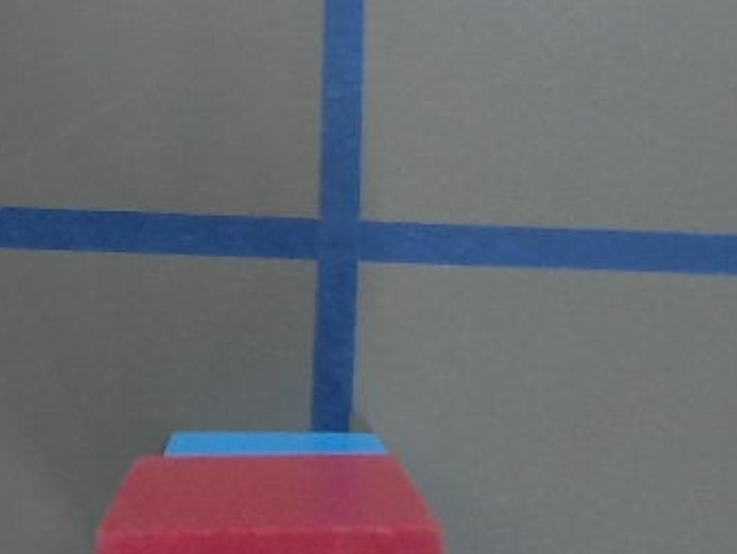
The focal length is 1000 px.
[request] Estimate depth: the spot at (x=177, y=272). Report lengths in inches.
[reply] ~9.5 inches
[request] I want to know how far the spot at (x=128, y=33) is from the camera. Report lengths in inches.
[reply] ~9.3 inches
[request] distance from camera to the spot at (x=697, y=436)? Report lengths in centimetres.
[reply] ~25.8 centimetres
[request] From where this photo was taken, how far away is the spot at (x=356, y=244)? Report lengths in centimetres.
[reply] ~24.6 centimetres
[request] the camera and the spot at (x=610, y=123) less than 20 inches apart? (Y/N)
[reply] Y
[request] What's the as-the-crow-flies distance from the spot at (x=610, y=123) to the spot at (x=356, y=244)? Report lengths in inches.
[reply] ~2.8 inches
